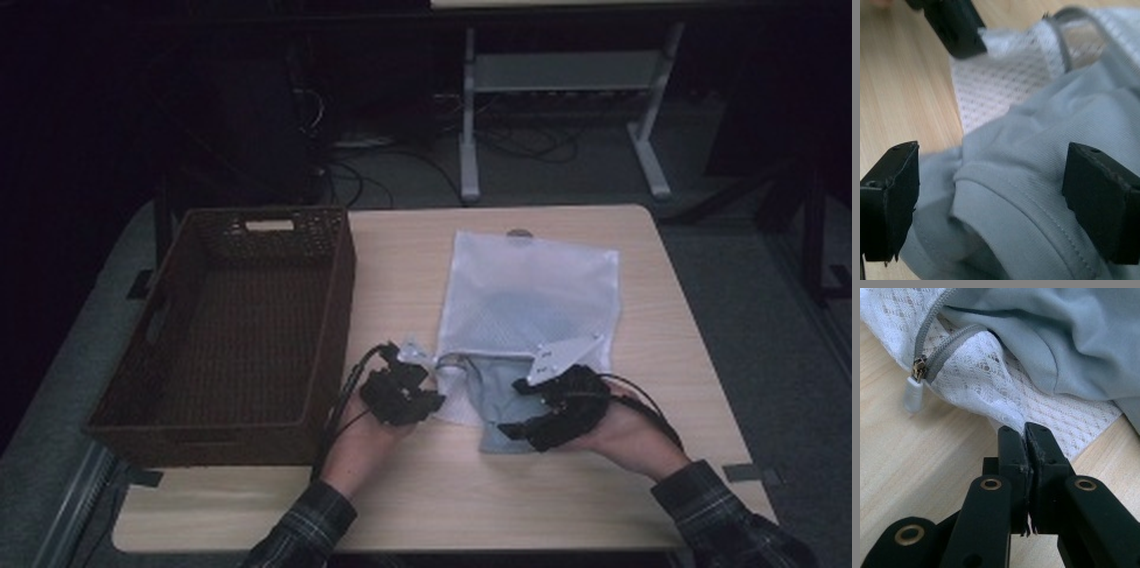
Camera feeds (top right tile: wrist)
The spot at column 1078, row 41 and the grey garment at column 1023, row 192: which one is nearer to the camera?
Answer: The grey garment at column 1023, row 192
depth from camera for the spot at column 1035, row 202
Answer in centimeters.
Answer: Roughly 9 cm
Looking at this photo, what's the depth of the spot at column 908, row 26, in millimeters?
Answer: Roughly 211 mm
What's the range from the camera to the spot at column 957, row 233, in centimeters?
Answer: Roughly 9 cm
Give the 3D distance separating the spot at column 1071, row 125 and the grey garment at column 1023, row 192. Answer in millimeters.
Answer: Roughly 41 mm
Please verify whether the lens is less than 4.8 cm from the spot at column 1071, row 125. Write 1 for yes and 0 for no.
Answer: 0
